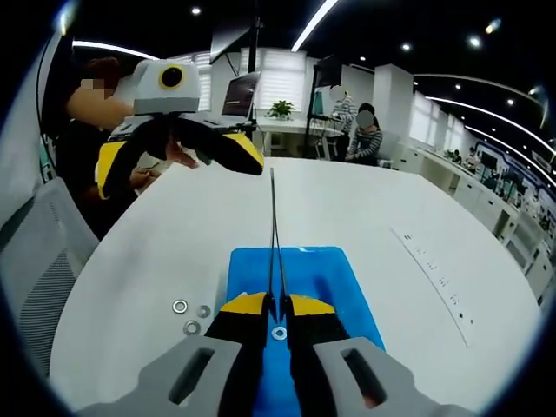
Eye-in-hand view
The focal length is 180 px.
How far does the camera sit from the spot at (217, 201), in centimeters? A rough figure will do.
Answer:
The depth is 36 cm.
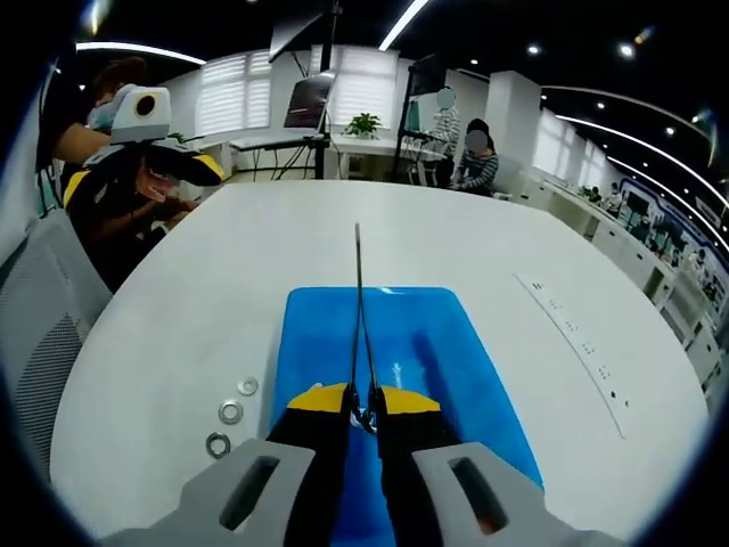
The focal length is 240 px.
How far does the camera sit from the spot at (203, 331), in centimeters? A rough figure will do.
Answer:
The depth is 18 cm.
